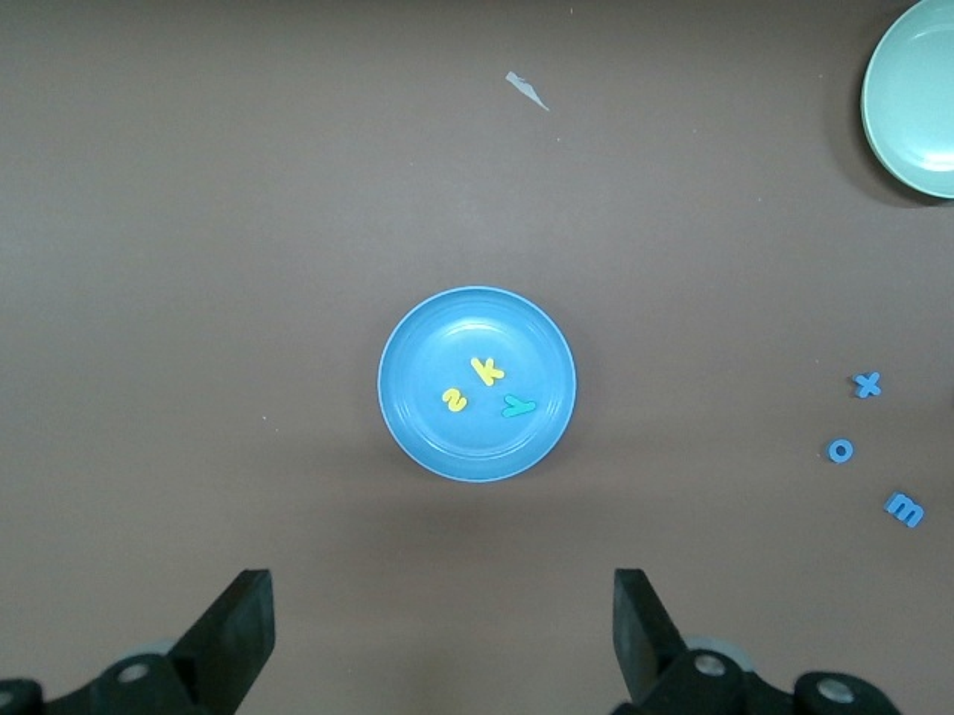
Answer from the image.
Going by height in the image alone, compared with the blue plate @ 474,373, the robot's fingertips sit lower.
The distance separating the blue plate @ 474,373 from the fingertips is 0.431 metres.
